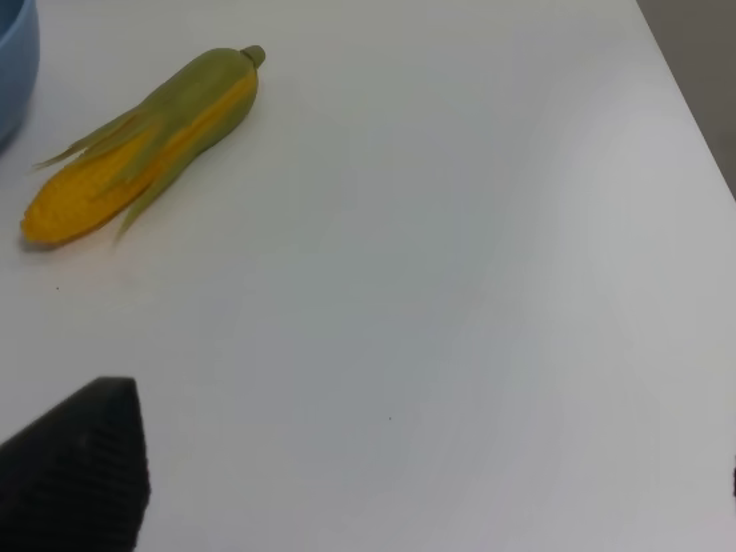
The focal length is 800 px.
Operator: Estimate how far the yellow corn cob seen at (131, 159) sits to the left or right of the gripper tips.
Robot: 177 mm left
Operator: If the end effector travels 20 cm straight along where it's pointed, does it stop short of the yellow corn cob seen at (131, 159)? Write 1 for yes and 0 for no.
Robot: 1
